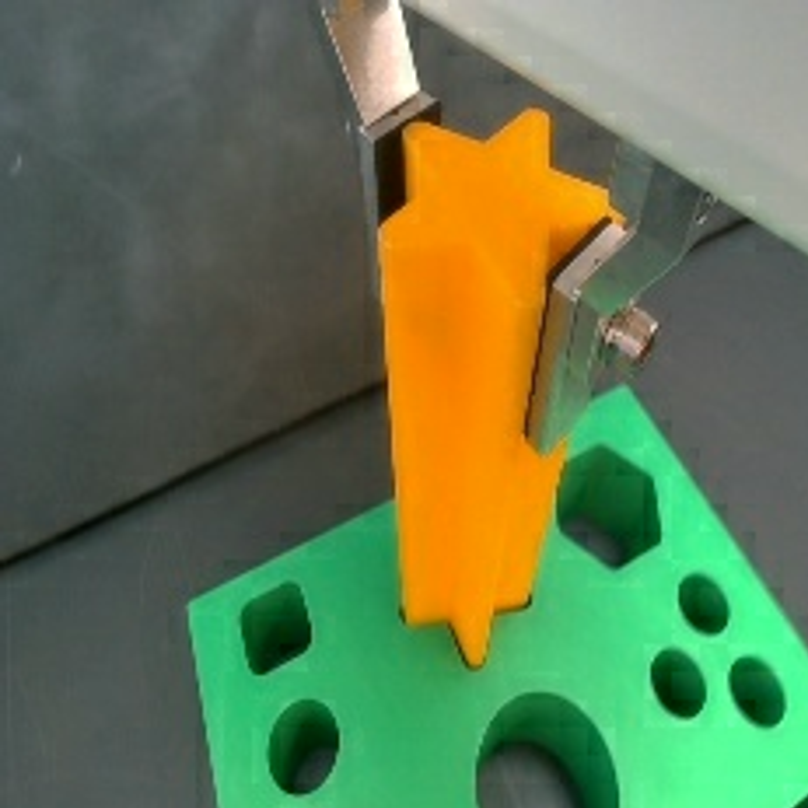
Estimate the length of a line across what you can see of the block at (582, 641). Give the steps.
True size: about 25.1 cm
Opposite edges: (194, 641), (799, 641)
Apparent size = 799 - 194 = 605 px
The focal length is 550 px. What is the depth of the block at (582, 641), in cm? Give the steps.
Distance = focal length * true size / apparent size = 550 * 25.1 / 605 = 22.8 cm
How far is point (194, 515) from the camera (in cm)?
30.9
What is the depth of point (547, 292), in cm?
11.2
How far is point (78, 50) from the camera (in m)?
0.274
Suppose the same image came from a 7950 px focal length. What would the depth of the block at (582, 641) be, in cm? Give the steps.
Distance = focal length * true size / apparent size = 7950 * 25.1 / 605 = 329.8 cm
